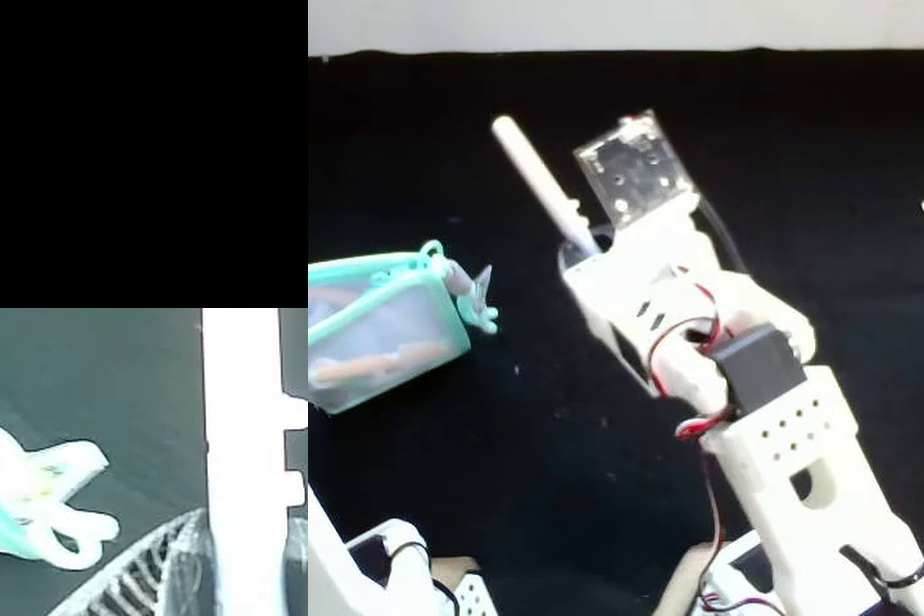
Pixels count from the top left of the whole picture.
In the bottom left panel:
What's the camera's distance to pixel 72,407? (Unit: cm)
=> It's roughly 37.2 centimeters from the lens.
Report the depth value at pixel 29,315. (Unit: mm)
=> It's about 399 millimeters away.
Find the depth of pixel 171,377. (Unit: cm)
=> I'd estimate 37.7 centimeters.
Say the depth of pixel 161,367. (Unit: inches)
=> Its depth is about 15.0 inches.
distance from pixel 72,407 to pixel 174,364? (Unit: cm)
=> Estimated: 5.6 centimeters.
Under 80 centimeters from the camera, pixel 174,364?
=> yes
